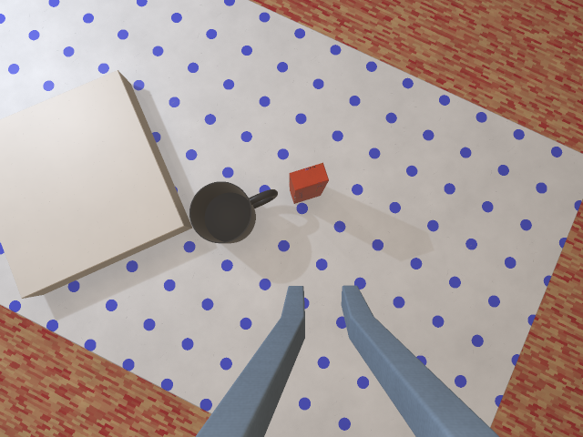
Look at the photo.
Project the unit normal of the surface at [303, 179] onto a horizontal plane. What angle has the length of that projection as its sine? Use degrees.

0

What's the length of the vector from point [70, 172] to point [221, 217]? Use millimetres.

205

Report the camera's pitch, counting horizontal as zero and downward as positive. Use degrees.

84

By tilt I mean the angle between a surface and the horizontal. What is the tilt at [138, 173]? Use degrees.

0

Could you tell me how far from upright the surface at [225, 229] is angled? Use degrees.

90

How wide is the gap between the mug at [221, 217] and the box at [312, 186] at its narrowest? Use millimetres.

18

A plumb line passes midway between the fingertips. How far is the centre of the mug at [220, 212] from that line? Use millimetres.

118

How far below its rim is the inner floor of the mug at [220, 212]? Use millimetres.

63

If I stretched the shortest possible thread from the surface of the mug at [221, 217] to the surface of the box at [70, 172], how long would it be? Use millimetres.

17

